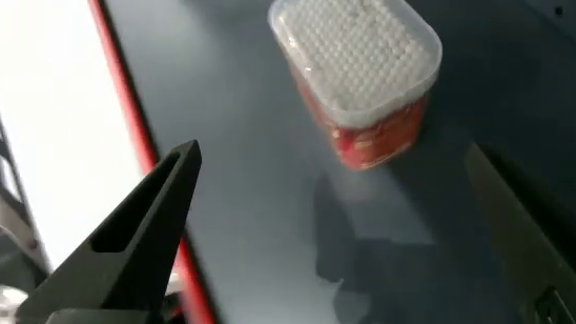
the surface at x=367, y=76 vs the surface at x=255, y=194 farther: surface at x=255, y=194
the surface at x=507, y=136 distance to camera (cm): 20.8
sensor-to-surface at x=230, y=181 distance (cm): 24.0
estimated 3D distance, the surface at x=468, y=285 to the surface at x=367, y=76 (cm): 12.5
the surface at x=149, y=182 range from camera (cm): 10.4
